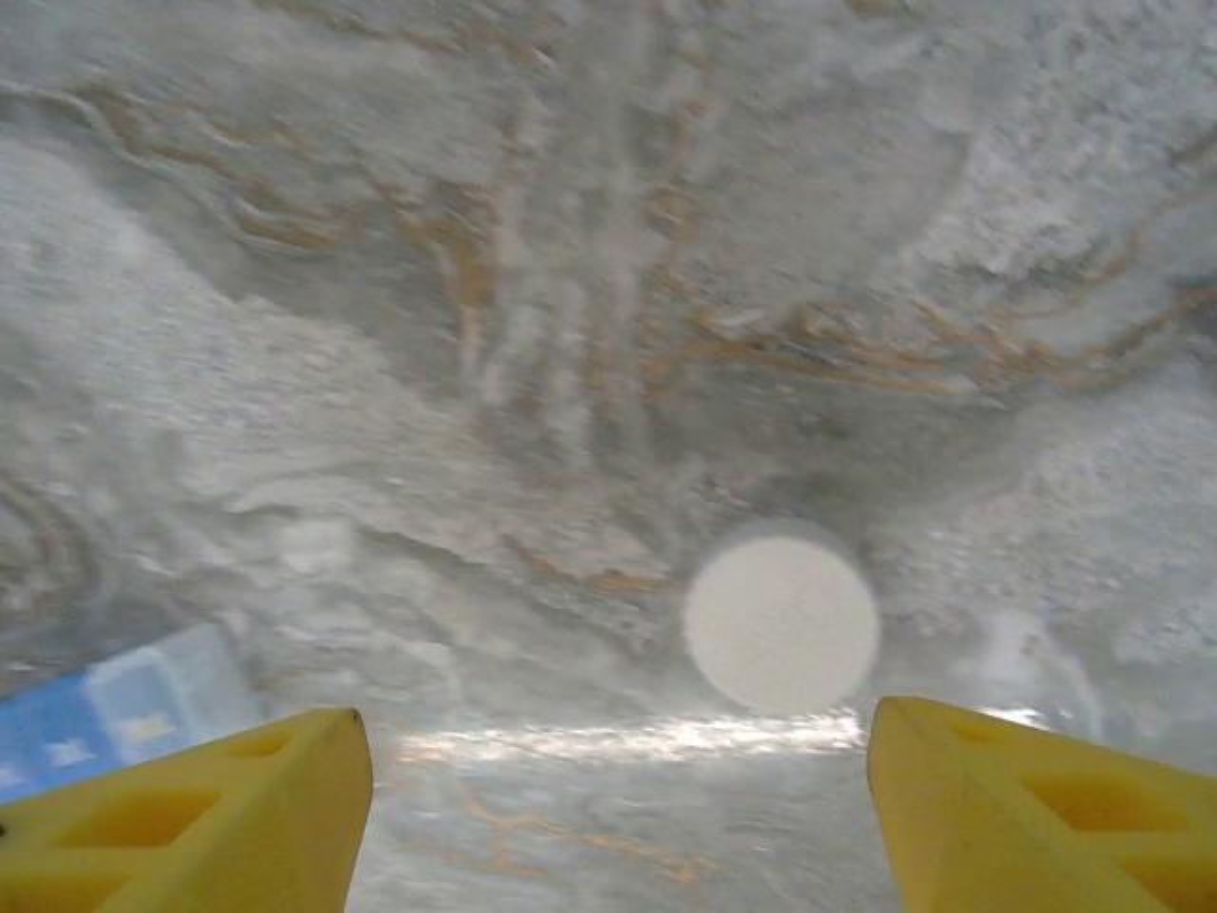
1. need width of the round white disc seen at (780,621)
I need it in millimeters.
42 mm wide.
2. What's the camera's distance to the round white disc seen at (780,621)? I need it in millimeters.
Its depth is about 157 mm.
